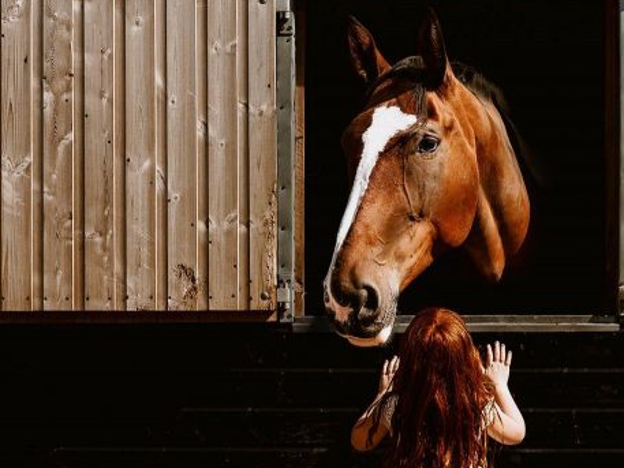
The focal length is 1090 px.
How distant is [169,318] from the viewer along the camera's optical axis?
4.07 metres

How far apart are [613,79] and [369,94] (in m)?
0.94

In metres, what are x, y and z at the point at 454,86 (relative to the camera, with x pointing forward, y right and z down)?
(4.25, 0.55, -0.57)

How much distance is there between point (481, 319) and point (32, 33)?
203 cm

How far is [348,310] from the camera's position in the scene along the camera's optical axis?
3.93 m

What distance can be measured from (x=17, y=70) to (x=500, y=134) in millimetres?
1906

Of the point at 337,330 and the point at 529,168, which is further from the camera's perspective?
the point at 529,168

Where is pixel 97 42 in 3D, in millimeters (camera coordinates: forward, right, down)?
(4029, -798, -712)

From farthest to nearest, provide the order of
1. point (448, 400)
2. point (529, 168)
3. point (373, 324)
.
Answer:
point (529, 168), point (373, 324), point (448, 400)

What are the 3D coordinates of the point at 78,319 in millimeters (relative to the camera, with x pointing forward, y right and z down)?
(4044, -879, 324)

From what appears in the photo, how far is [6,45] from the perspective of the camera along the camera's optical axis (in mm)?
4002

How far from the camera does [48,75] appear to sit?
13.1ft

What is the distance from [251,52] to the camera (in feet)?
13.3

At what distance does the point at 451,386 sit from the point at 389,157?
1030mm

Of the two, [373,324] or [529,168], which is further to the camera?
[529,168]

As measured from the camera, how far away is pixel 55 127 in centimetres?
400

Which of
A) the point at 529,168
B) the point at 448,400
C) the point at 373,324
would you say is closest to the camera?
the point at 448,400

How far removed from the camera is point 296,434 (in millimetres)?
4239

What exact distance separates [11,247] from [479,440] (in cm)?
183

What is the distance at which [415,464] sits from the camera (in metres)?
3.36

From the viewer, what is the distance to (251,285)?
4033 mm

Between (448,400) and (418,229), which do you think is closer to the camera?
(448,400)

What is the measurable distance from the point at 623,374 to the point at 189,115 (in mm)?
1964
